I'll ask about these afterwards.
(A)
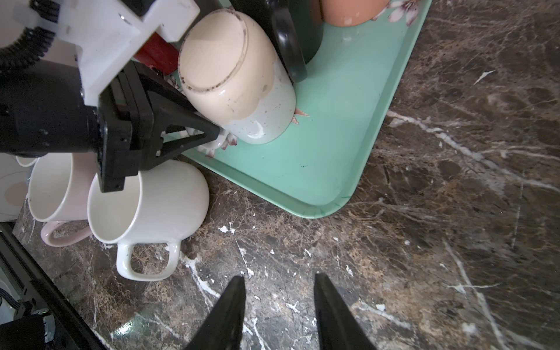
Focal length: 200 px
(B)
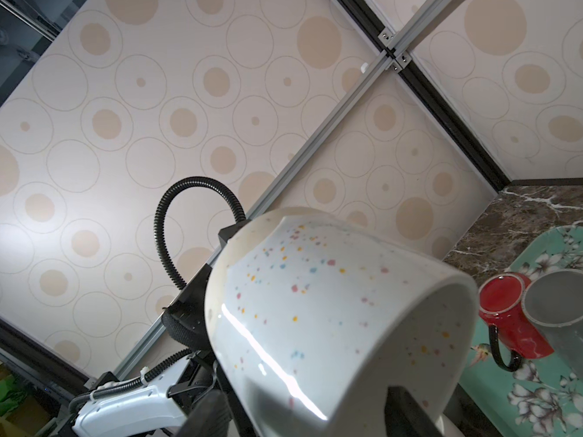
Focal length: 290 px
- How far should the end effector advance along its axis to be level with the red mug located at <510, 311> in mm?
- 246 mm
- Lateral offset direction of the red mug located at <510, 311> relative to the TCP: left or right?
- right
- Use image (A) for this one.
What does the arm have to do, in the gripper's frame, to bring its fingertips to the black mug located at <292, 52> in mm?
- 12 mm to the right, 98 mm up, 124 mm forward
